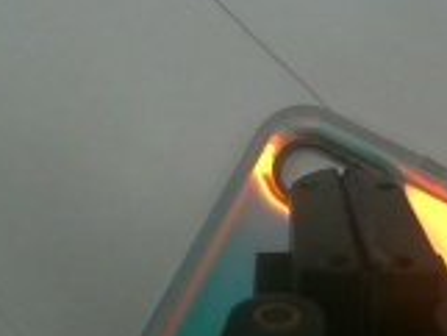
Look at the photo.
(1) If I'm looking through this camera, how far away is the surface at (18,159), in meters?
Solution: 0.161 meters or so.
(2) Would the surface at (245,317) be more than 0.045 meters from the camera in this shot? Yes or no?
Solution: Yes
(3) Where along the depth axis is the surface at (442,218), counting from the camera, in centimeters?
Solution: It's 13.5 centimeters away.
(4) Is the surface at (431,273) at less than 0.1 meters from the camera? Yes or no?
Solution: Yes
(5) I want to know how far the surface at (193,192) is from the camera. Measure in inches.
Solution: I'd say 5.9 inches.
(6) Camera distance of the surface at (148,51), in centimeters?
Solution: Close to 16.2 centimeters.
